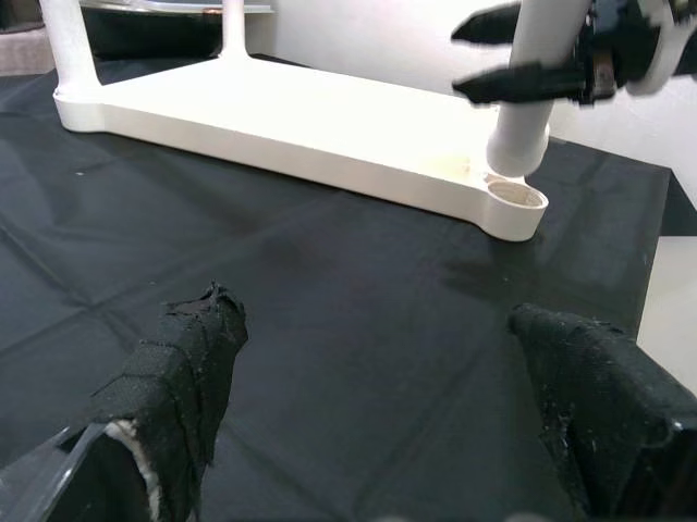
[INFO] depth at the spot at [143, 305]: 0.265 m
[INFO] the spot at [659, 133] distance from the spot at [418, 281]: 0.545 m
[INFO] farther one between the spot at [659, 133] and the spot at [379, 29]: the spot at [379, 29]
[INFO] camera range to the spot at [418, 281]: 0.318 m
[INFO] depth reading for the spot at [473, 435]: 0.211 m
